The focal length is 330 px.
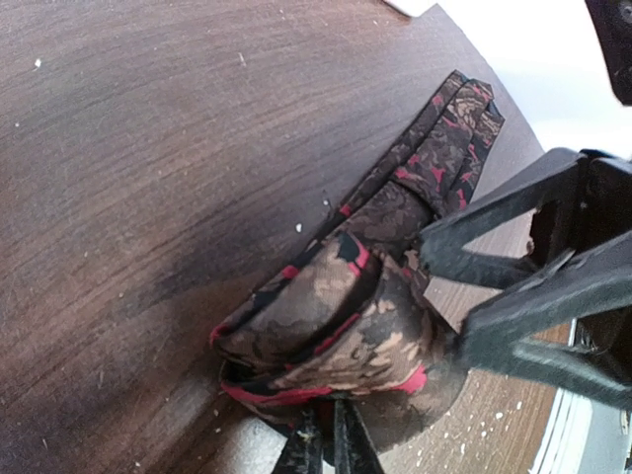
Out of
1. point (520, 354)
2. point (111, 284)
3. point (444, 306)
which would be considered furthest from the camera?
point (444, 306)

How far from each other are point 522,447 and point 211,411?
0.792 feet

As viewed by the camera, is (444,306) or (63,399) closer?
(63,399)

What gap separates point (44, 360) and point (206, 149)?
10.7 centimetres

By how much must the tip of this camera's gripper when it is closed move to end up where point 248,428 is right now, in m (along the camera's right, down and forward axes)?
(-0.030, 0.016, 0.017)

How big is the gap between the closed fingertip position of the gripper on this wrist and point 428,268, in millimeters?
63

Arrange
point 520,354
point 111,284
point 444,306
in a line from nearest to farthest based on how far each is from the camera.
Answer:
1. point 520,354
2. point 111,284
3. point 444,306

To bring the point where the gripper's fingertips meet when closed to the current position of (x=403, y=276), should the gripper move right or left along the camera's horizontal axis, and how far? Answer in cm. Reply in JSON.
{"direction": "right", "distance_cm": 2.0}

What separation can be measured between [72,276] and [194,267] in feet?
0.153

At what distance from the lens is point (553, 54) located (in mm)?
363

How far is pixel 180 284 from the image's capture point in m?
0.114

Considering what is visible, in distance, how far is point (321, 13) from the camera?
0.215m

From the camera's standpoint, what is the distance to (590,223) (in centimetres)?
10.9

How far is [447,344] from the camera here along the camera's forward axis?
8.8 cm

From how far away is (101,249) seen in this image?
0.331 feet

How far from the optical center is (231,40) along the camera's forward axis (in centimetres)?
16.0

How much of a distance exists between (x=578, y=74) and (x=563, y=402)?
0.456m

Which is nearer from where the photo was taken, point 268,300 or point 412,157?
point 268,300

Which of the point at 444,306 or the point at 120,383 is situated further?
the point at 444,306

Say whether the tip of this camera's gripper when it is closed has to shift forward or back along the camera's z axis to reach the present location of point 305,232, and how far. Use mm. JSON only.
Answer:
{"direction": "forward", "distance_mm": 56}

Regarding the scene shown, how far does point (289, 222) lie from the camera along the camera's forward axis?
0.147 meters

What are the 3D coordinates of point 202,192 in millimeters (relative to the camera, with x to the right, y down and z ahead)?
(-50, -22, 129)

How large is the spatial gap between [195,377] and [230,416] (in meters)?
0.020

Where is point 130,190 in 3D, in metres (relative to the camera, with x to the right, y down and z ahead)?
(-0.075, -0.022, 0.112)

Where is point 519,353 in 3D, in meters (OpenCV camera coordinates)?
(0.050, 0.027, 0.073)

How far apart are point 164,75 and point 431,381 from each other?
0.549 ft

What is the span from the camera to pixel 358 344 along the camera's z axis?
75 millimetres
